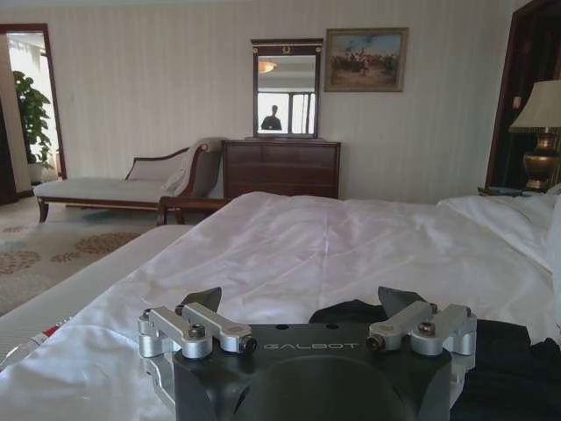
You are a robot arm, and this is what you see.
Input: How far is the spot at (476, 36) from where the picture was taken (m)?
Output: about 3.34m
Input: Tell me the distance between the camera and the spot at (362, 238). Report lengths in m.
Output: about 1.20m
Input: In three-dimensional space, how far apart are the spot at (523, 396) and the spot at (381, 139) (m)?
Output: about 3.44m
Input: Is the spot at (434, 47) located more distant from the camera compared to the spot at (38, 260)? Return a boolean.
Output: true
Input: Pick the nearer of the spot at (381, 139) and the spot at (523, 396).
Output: the spot at (523, 396)
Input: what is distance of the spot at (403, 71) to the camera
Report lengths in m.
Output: about 3.48m
